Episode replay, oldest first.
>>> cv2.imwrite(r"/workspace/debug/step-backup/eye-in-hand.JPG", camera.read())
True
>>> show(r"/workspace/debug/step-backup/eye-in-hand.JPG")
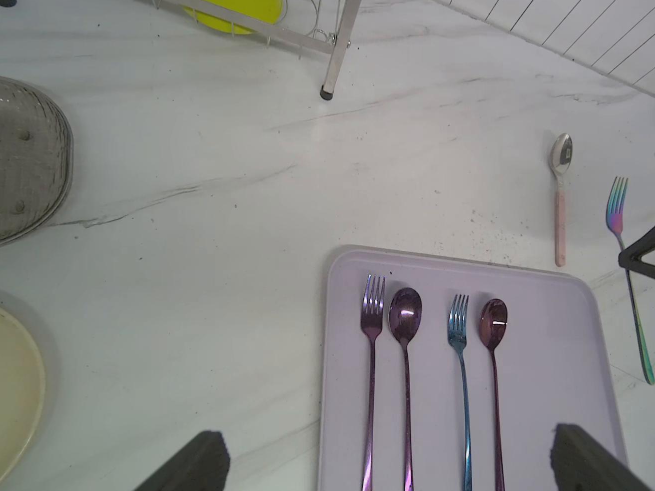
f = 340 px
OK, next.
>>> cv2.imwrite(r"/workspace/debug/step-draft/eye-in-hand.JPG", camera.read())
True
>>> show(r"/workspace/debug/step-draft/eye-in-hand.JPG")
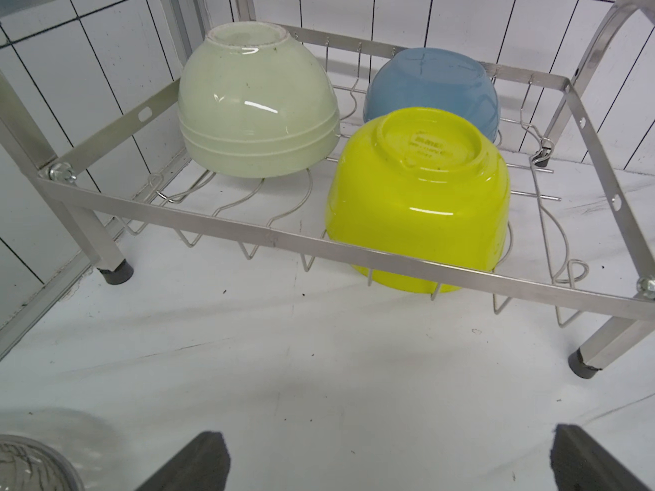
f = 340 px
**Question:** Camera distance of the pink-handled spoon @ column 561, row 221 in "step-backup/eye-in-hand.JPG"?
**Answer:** 0.458 meters

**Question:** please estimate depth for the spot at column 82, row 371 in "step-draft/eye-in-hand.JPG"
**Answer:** 0.195 meters

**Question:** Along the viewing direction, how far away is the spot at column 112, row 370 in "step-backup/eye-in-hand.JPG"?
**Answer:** 0.290 meters

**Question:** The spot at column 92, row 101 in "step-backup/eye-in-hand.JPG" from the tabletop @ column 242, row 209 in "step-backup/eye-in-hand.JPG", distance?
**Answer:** 0.165 meters

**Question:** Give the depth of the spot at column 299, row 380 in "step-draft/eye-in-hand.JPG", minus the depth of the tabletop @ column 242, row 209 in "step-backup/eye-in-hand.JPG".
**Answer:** -0.166 meters

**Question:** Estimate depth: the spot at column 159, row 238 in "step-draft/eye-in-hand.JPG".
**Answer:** 0.257 meters

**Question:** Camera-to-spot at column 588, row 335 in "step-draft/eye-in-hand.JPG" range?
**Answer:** 0.200 meters

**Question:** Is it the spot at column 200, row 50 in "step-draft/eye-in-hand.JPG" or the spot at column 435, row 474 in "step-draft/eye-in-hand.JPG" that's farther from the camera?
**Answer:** The spot at column 200, row 50 in "step-draft/eye-in-hand.JPG"

